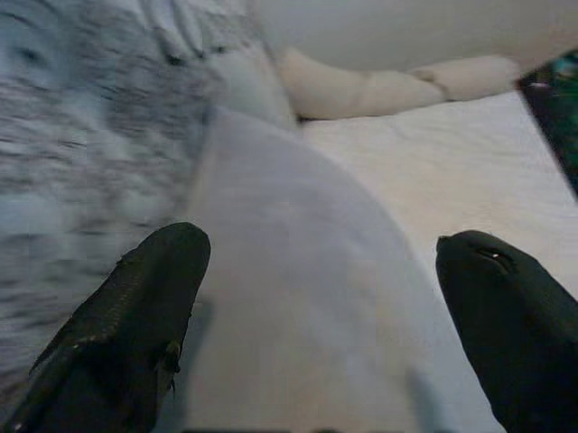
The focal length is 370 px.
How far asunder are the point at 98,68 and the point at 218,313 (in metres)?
0.174

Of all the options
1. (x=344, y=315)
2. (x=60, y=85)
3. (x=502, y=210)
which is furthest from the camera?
(x=502, y=210)

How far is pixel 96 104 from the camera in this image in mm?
220

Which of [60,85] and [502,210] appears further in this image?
[502,210]

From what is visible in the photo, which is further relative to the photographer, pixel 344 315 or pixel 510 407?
pixel 344 315

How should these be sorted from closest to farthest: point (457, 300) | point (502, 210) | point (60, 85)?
point (457, 300)
point (60, 85)
point (502, 210)

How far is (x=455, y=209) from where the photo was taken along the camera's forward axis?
22.03 inches

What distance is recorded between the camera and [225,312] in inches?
5.56

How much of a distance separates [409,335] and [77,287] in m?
0.140

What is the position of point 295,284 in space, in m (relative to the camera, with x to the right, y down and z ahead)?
(0.002, 0.029, 0.161)

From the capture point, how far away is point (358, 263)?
18.5 cm

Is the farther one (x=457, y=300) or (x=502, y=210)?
(x=502, y=210)

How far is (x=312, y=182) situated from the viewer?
0.241m

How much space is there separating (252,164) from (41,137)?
12.5 cm

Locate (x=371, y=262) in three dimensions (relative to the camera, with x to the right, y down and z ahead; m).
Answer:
(0.041, 0.023, 0.192)

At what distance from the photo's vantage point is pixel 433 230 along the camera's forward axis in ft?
1.701

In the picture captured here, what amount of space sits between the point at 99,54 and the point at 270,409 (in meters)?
0.220

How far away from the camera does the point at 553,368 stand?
62 millimetres

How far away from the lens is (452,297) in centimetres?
9.4

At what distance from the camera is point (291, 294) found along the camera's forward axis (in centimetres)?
15.6

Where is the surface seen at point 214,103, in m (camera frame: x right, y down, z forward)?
(-0.076, -0.113, 0.362)

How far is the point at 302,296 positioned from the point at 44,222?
10.5 centimetres

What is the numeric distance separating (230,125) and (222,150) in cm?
5.4
